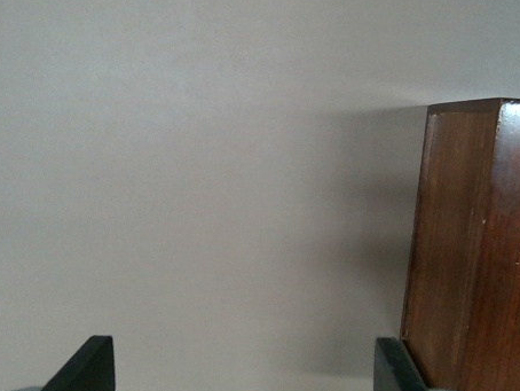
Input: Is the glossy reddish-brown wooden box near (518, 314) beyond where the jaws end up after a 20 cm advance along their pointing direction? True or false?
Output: true
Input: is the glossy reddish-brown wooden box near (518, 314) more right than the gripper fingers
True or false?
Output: true
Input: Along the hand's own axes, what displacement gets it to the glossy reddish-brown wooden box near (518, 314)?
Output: 24.6 cm right, 7.6 cm down, 25.2 cm forward
